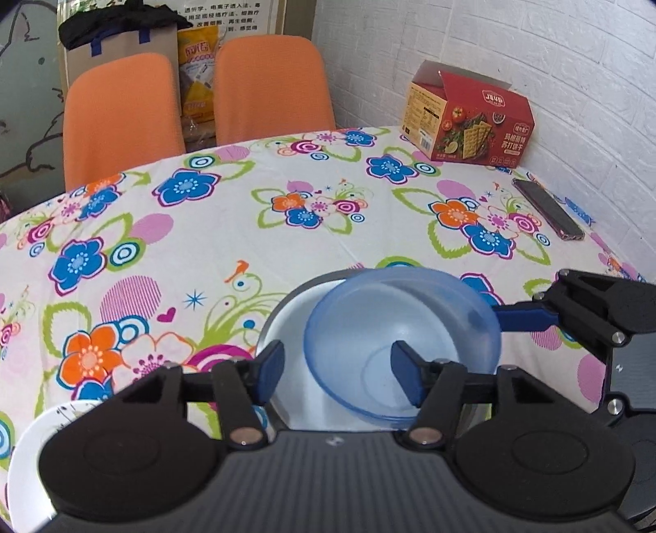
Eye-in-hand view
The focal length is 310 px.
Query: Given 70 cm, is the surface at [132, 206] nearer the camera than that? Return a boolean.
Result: True
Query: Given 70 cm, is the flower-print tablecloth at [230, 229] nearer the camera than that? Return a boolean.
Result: True
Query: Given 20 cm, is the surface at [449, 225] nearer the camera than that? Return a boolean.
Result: False
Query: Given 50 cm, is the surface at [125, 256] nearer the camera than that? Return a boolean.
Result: True
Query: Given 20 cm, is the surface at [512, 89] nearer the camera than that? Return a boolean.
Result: False
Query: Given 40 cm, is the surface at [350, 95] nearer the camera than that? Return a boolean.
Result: False
